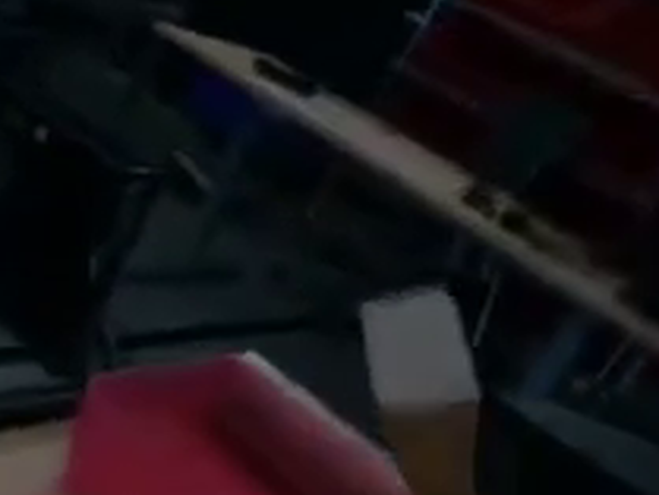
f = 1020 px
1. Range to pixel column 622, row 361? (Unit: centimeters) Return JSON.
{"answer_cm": 291.5}
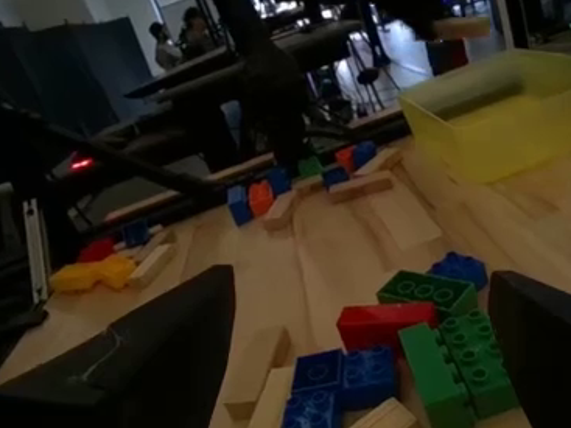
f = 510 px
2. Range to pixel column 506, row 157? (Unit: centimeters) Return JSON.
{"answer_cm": 49.6}
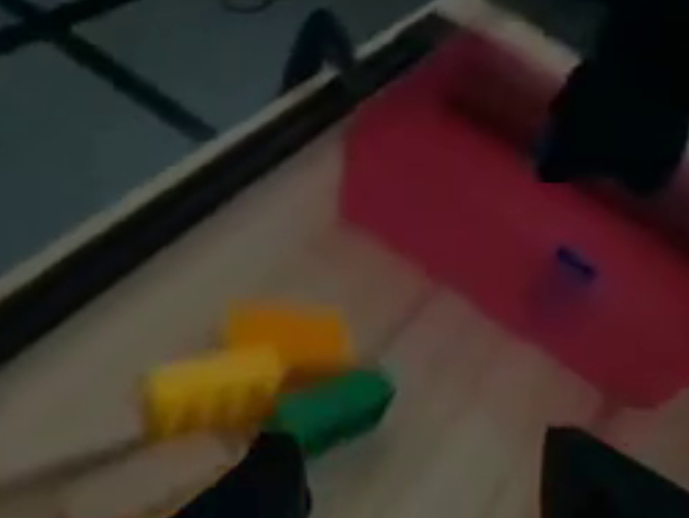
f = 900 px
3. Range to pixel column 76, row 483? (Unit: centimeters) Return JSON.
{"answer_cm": 38.0}
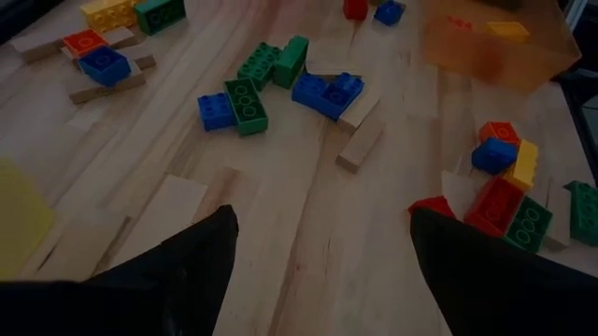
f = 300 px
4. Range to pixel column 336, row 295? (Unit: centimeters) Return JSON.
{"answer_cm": 25.4}
